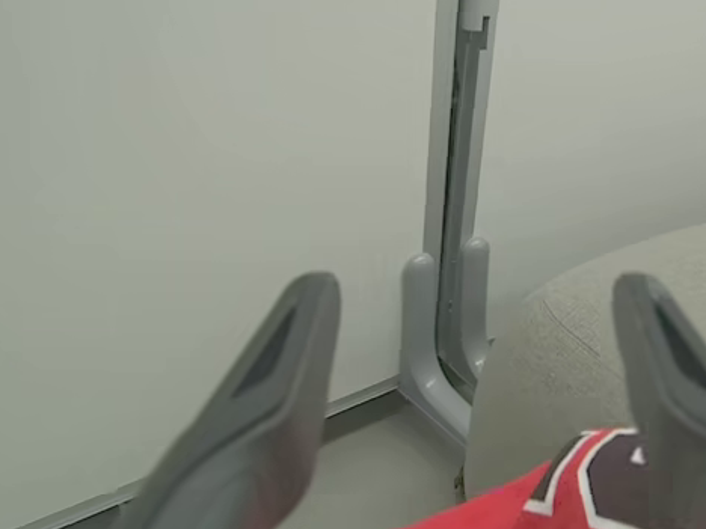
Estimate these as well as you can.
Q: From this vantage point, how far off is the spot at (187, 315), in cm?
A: 72.0 centimeters.
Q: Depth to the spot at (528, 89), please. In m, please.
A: 0.799 meters or so.
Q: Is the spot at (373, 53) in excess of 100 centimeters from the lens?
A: nope
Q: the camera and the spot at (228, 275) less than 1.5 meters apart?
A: yep
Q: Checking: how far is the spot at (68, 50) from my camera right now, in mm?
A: Somewhere near 573 millimeters.
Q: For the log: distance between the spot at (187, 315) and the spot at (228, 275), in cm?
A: It comes to 5.1 centimeters.
